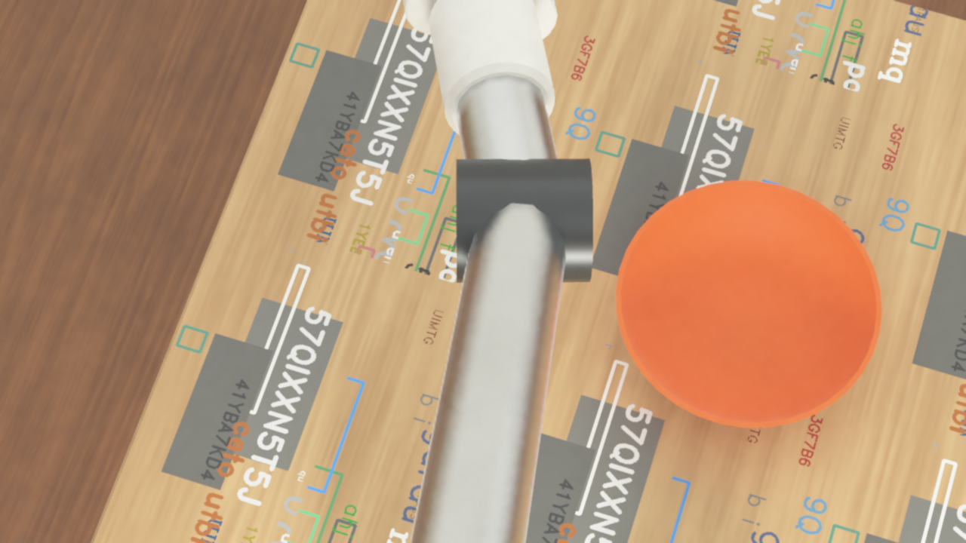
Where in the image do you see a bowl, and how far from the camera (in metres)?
(749, 304), 1.320 metres

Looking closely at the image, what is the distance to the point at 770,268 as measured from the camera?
1328 mm

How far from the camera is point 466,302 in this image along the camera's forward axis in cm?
90.6

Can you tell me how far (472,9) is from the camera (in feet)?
3.38

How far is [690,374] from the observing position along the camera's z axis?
1.30m

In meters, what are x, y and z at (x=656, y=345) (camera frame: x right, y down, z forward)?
(0.098, 0.042, 1.300)

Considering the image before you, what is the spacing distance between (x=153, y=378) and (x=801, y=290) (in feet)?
2.77

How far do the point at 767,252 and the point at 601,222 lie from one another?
0.10 m

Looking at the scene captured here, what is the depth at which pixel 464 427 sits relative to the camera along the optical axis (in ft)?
2.73

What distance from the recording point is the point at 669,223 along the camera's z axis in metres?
1.31

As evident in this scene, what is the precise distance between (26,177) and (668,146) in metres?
0.90

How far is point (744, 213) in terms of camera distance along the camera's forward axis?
132.3cm

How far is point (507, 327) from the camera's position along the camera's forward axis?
881 millimetres

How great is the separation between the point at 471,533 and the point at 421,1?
346mm

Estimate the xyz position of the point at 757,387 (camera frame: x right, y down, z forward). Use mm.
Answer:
(156, 66, 1301)

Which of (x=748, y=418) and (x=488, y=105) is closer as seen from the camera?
(x=488, y=105)

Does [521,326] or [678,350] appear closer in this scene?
[521,326]
